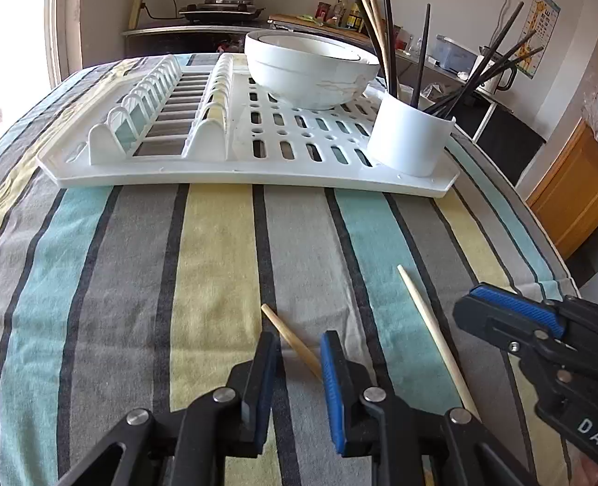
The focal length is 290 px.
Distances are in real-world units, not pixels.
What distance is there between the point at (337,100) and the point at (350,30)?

119.7 centimetres.

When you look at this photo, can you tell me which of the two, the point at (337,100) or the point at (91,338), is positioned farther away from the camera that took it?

The point at (337,100).

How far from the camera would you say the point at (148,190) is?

17.6 centimetres.

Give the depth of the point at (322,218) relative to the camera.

18.9 centimetres.

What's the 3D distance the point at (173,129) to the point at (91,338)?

18.9 centimetres.

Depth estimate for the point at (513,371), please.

13.9 centimetres.

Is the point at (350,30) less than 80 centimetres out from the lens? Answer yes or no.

No.

